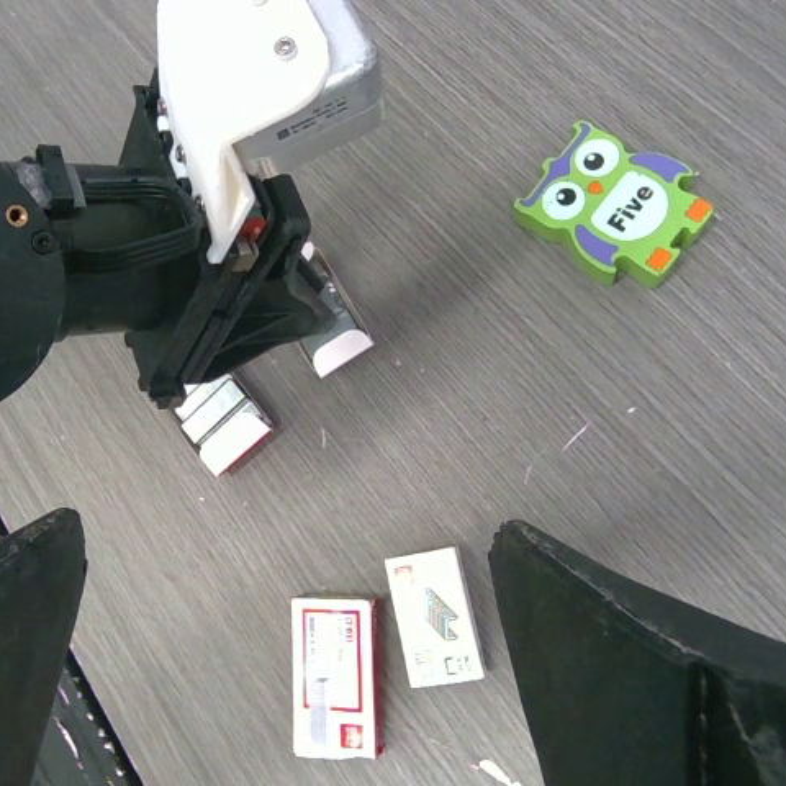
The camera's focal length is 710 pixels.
By how much, and which way, is the green owl eraser near (608, 203) off to the side of the gripper, in centimetres? 14.0 centimetres right
depth from camera for the red-edged box near (334, 621)
Measure in centimetres. roughly 31.7 centimetres
Tell me the along-axis distance from the gripper's tips to the green owl eraser near (608, 203). Measure in centimetres. roughly 17.5 centimetres
